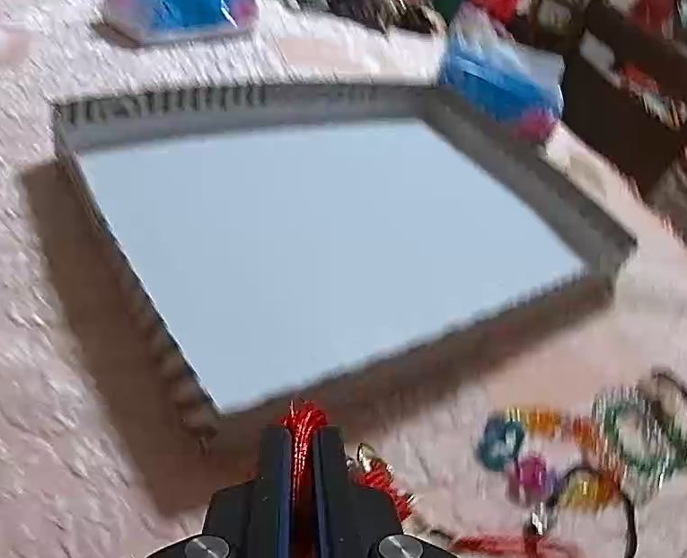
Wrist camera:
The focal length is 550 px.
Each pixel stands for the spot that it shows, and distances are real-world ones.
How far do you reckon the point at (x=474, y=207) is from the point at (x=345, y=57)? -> 268 millimetres
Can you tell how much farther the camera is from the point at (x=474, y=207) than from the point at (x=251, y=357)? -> 156 millimetres
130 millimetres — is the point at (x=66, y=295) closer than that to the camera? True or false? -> false
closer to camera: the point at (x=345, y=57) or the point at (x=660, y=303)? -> the point at (x=660, y=303)
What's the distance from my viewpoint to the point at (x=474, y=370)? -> 268 millimetres
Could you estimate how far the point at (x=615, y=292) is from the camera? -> 371 millimetres
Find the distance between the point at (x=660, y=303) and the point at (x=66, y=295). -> 407 millimetres
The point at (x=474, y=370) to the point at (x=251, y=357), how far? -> 111 millimetres
